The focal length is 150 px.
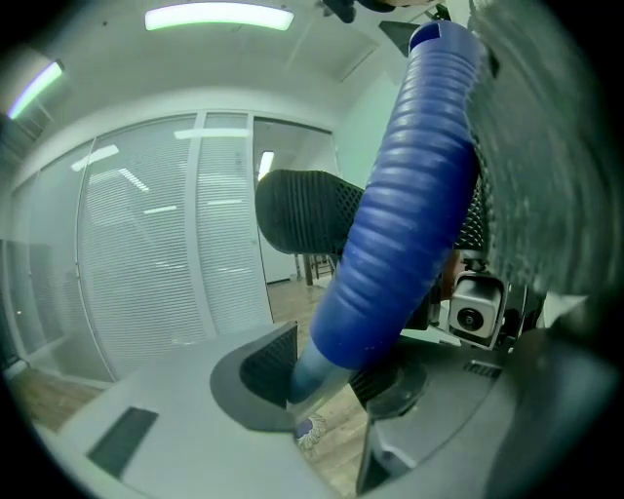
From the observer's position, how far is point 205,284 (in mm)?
921

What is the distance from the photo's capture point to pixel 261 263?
1.121 metres

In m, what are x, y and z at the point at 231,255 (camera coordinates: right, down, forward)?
(-0.626, 0.047, 1.022)

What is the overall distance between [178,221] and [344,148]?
1.658 m

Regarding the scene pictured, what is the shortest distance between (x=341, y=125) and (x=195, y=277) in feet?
6.539

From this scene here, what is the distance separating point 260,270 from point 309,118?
169.6cm

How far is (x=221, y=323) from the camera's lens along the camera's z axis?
3.122 feet

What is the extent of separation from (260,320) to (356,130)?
1911 mm

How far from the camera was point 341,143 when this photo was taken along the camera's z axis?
1.387 meters

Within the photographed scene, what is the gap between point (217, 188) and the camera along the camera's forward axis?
0.976 metres

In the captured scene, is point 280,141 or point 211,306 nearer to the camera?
point 211,306

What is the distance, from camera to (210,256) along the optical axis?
94.9cm

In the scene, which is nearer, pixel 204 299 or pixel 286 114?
pixel 204 299

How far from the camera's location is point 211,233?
0.956 metres

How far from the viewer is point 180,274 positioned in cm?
84.0

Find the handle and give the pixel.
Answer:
(409, 205)

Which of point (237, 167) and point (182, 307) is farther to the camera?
point (237, 167)

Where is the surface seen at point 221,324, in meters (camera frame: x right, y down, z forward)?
(-0.714, 0.574, 0.951)
